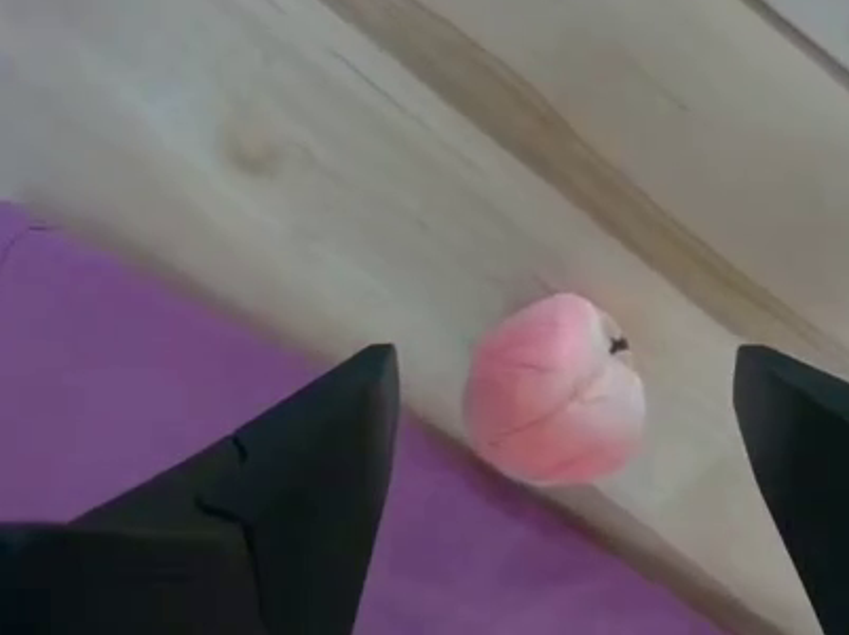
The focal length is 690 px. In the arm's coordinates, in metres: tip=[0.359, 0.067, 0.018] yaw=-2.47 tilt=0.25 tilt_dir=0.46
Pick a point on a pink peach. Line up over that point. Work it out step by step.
Pink peach: pixel (554, 389)
Going straight down, the gripper lands at: (600, 353)
Gap right in the picture ≈ -0.007 m
Gap up in the picture ≈ -0.005 m
Picture right, in the arm's axes = (cos(yaw), sin(yaw)) = (cos(-2.47), sin(-2.47)) = (-0.783, -0.622)
Picture up, in the arm's axes = (-sin(yaw), cos(yaw)) = (0.622, -0.783)
Move = gap right × picture right + gap up × picture up = -0.007 × (-0.783, -0.622) + (-0.005) × (0.622, -0.783) = (0.002, 0.008) m
New position = tip + move = (0.359, 0.067) + (0.002, 0.008) = (0.361, 0.075) m
Distance to move = √(0.002² + 0.008²) = 0.008 m
Lined up to begin with (within 0.02 m)? 0.008 < 0.02, so yes
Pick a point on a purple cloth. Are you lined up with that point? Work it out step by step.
Purple cloth: pixel (102, 387)
Going straight down, the gripper lands at: (600, 353)
Gap right in the picture ≈ -0.110 m
Gap up in the picture ≈ -0.021 m
Picture right, in the arm's axes = (cos(yaw), sin(yaw)) = (cos(-2.47), sin(-2.47)) = (-0.783, -0.622)
Picture up, in the arm's axes = (-sin(yaw), cos(yaw)) = (0.622, -0.783)
Move = gap right × picture right + gap up × picture up = -0.110 × (-0.783, -0.622) + (-0.021) × (0.622, -0.783) = (0.073, 0.085) m
New position = tip + move = (0.359, 0.067) + (0.073, 0.085) = (0.432, 0.152) m
Distance to move = √(0.073² + 0.085²) = 0.112 m
Lined up (within 0.02 m)? 0.112 ≥ 0.02, so no
